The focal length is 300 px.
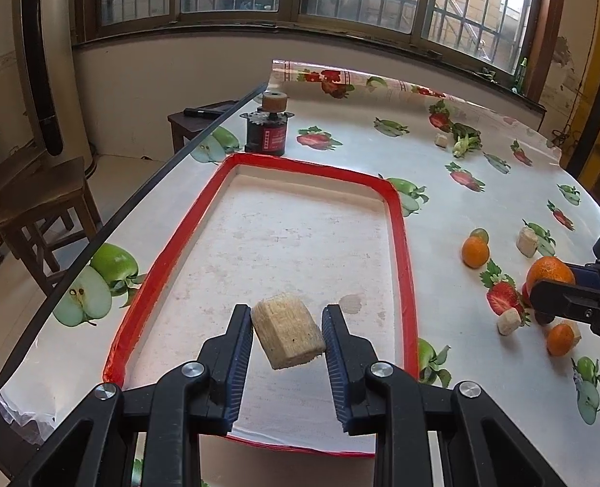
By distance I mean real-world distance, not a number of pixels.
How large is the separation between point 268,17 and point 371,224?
141.1 cm

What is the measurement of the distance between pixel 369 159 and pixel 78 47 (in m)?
2.002

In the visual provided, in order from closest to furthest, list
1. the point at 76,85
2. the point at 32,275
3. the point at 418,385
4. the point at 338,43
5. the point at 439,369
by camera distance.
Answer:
the point at 418,385 < the point at 439,369 < the point at 32,275 < the point at 338,43 < the point at 76,85

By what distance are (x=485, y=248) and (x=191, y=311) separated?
30.6cm

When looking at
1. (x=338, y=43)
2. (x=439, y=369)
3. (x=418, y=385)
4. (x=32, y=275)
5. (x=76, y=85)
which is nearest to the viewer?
(x=418, y=385)

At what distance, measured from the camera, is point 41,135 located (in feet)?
3.836

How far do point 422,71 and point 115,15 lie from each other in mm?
1901

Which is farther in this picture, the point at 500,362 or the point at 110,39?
the point at 110,39

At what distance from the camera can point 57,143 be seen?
1245 mm

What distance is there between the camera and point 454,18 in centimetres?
105.2

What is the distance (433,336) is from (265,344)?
0.609 feet

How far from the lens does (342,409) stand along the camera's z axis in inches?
3.03

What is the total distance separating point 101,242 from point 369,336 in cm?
25.4

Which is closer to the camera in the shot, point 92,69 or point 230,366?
point 230,366

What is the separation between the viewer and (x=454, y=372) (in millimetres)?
210

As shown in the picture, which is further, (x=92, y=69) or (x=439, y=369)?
(x=92, y=69)

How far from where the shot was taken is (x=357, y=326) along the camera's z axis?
23.4 centimetres

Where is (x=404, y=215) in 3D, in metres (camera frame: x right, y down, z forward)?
(0.131, -0.035, 0.354)

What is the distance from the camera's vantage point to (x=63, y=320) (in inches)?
6.92

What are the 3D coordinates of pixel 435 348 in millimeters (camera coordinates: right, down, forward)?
(118, 90, 226)

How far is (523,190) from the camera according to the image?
47.7 centimetres

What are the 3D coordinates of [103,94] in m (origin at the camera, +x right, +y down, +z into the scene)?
(-1.248, -0.952, 1.412)

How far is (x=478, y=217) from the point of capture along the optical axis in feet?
1.233
